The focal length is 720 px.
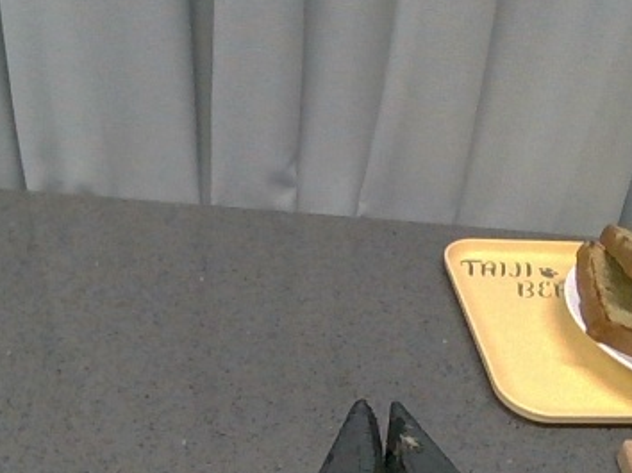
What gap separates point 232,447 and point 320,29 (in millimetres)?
366

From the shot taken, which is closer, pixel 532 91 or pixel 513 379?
pixel 513 379

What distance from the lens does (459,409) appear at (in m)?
0.478

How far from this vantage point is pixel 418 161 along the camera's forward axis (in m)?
0.672

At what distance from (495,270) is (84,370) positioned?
0.363 m

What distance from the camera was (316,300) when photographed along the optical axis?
582 mm

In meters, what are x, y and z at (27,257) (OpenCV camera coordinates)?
(-0.248, 0.019, 0.608)

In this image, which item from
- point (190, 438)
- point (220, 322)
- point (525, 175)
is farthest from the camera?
point (525, 175)

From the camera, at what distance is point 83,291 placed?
1.861 ft

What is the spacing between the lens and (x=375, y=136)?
662 mm

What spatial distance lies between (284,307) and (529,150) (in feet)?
0.911

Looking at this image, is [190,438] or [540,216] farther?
[540,216]

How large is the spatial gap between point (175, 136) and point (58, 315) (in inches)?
8.39

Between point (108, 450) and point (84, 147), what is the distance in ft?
1.156

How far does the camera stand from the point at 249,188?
0.695 meters

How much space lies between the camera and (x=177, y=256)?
0.629 metres

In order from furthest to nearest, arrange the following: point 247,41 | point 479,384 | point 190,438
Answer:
point 247,41 → point 479,384 → point 190,438

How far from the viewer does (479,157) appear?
67.6 centimetres

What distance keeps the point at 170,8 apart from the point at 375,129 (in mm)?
206

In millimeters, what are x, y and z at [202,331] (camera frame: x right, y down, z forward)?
(-86, 72, 533)

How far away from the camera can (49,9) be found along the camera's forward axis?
0.616 meters

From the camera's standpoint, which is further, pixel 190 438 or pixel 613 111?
pixel 613 111

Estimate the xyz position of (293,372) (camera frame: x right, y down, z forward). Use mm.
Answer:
(-16, 96, 500)
